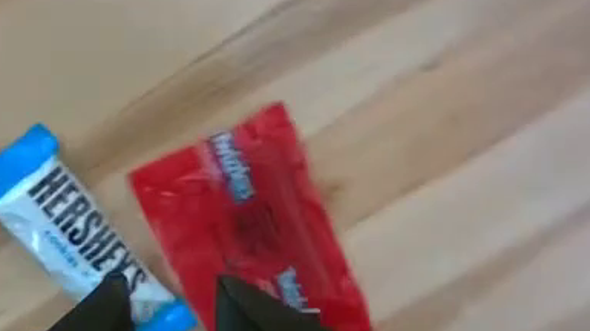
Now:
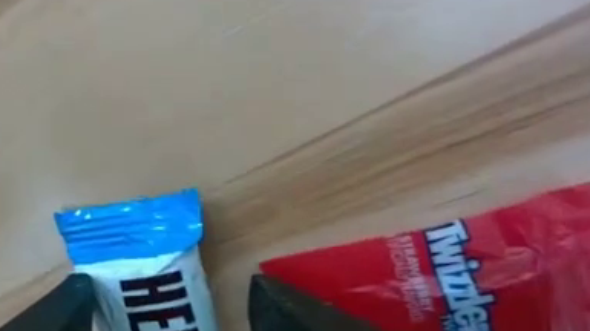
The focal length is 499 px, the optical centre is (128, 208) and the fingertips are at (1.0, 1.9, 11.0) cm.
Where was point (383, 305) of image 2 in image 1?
[197, 183]
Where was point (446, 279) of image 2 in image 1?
[226, 162]
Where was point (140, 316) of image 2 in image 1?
[50, 205]
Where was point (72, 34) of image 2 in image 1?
out of view
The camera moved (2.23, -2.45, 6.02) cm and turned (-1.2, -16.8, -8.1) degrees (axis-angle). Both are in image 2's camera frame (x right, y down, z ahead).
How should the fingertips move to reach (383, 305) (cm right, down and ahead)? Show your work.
Match in image 1: (197, 183)
Lens distortion: small
Without the rotation = (197, 183) rotated by (1.2, 16.8, 8.1) degrees = (361, 192)
Disparity in y = 192 - 305 = -113 px
Pixels from centre = 192 - 208 = -16 px
Depth = (focal length * move down - pixels from centre * move ahead) / disparity = (499 * (-2.45) - (-16) * 6.02) / (-113) = (-1222.55 - (-96.32)) / (-113) = -1126.23 / (-113) = 10.0 cm
Right of the camera = (x - centre x) * depth / focal length = (383 - 128) * 10.0 / 499 = 5.1 cm
Down from the camera = (y - centre y) * depth / focal length = (305 - 208) * 10.0 / 499 = 1.9 cm
Offset = (right, down, depth) - fingertips = (5.1, 1.9, 10.0) - (1.0, 1.9, 11.0) = (4.1, 0.0, -1.0) cm
Between the fingers? maybe
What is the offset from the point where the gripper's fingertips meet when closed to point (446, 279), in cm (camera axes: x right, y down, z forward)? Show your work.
Match in image 1: (226, 162)
Lens distortion: small
Without the rotation = (226, 162) rotated by (1.2, 16.8, 8.1) degrees = (400, 173)
Disparity in y = 173 - 279 = -106 px
Pixels from centre = 173 - 208 = -35 px
Depth = (focal length * move down - pixels from centre * move ahead) / disparity = (499 * (-2.45) - (-35) * 6.02) / (-106) = (-1222.55 - (-210.7)) / (-106) = -1011.85 / (-106) = 9.5 cm
Right of the camera = (x - centre x) * depth / focal length = (446 - 128) * 9.5 / 499 = 6.1 cm
Down from the camera = (y - centre y) * depth / focal length = (279 - 208) * 9.5 / 499 = 1.4 cm
Offset = (right, down, depth) - fingertips = (6.1, 1.4, 9.5) - (1.0, 1.9, 11.0) = (5.1, -0.5, -1.5) cm
Between the fingers? no
